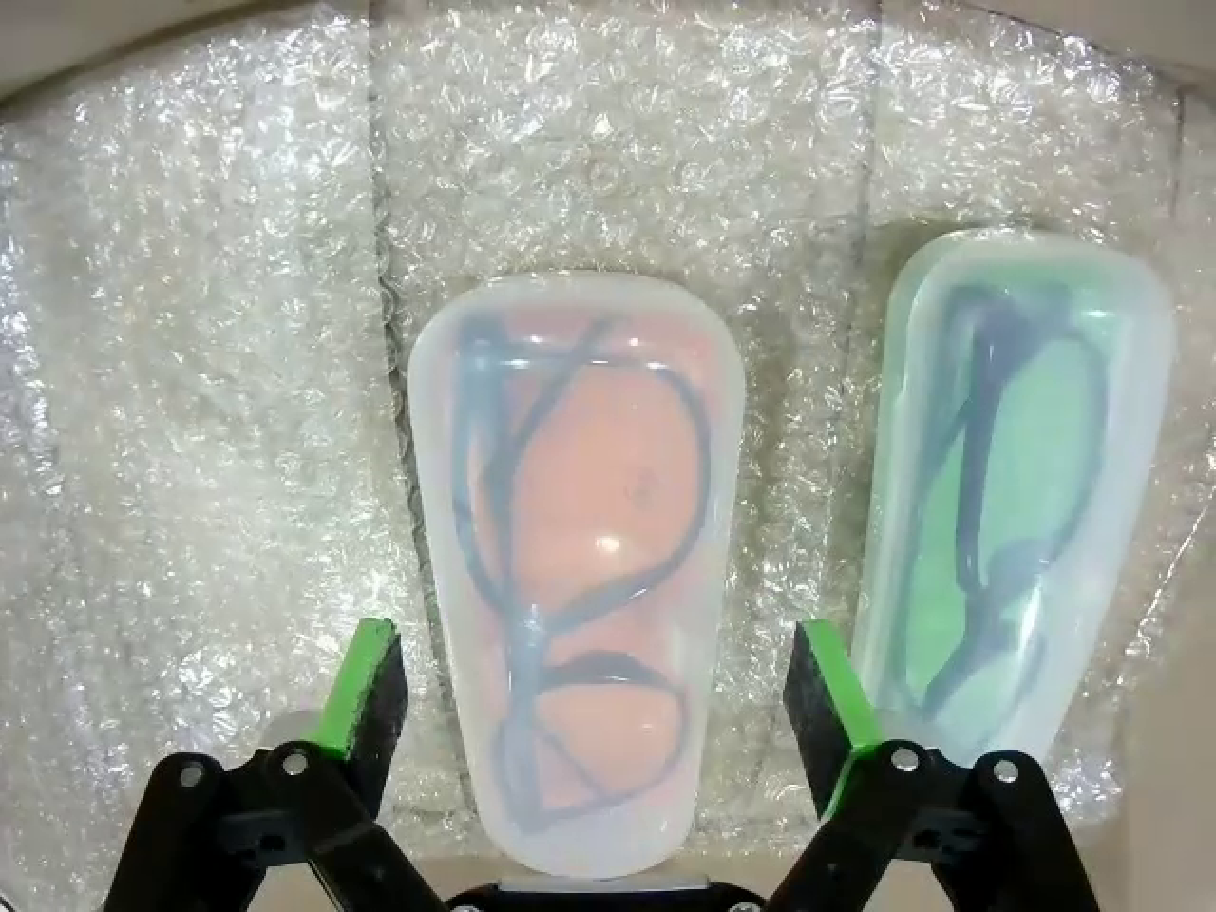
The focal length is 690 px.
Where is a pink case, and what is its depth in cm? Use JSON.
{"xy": [576, 572], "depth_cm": 15.5}
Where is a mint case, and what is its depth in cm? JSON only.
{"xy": [1000, 515], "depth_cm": 12.3}
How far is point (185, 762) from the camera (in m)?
0.08
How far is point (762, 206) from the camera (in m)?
0.12
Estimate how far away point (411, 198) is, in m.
0.12
